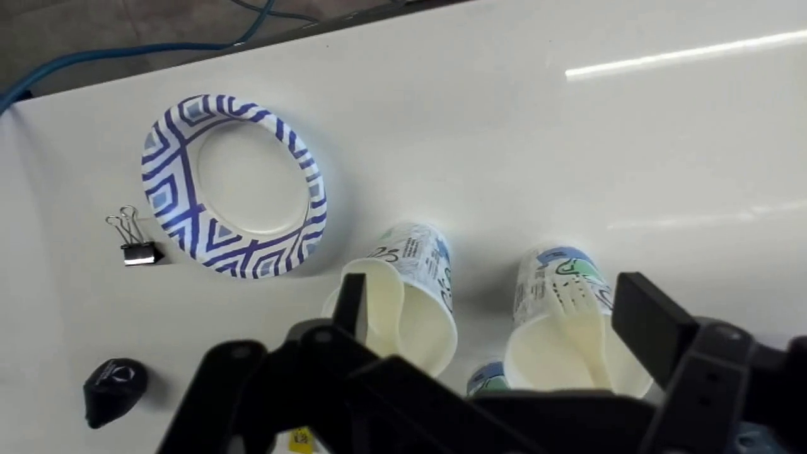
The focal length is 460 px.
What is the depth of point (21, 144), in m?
0.41
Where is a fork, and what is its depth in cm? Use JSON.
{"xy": [572, 301], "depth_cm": 26.7}
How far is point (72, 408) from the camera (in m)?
0.56
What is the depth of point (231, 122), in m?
0.37
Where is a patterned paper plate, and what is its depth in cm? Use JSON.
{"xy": [250, 254], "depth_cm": 39.2}
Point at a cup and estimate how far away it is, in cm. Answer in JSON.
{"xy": [545, 366], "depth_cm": 30.4}
